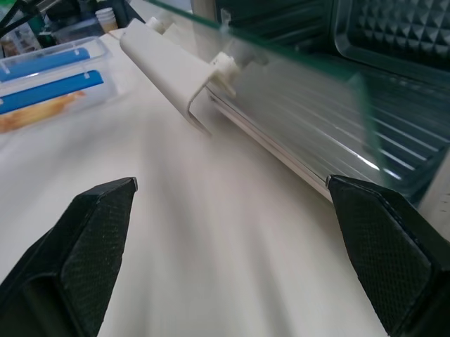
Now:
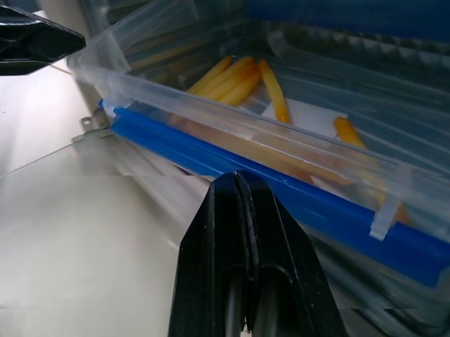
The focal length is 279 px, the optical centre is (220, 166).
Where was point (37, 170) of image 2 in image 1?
[162, 121]
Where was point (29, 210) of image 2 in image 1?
[160, 142]
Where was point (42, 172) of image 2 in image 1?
[166, 122]
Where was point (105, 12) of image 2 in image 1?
[225, 9]
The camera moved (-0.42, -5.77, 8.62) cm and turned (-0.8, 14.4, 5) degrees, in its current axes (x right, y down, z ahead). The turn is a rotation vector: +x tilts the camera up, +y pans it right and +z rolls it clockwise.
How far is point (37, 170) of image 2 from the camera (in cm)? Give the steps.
In image 1: (162, 121)
Lens distortion: small
Without the rotation = (162, 121) rotated by (0.8, -14.4, -5) degrees = (78, 122)
Parallax in y = 122 − 170 = -48 px
Pixels from centre = 122 − 166 = -44 px
Depth = (focal length × move down − pixels from centre × move ahead) ÷ parallax = (279 × (-5.77) − (-44) × 8.62) ÷ (-48) = (-1609.83 − (-379.28)) ÷ (-48) = -1230.55 ÷ (-48) = 25.6 cm
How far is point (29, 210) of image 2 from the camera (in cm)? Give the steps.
In image 1: (160, 142)
Lens distortion: small
Without the rotation = (160, 142) rotated by (0.8, -14.4, -5) degrees = (78, 145)
Parallax in y = 145 − 210 = -65 px
Pixels from centre = 145 − 166 = -21 px
Depth = (focal length × move down − pixels from centre × move ahead) ÷ parallax = (279 × (-5.77) − (-21) × 8.62) ÷ (-65) = (-1609.83 − (-181.02)) ÷ (-65) = -1428.81 ÷ (-65) = 22.0 cm
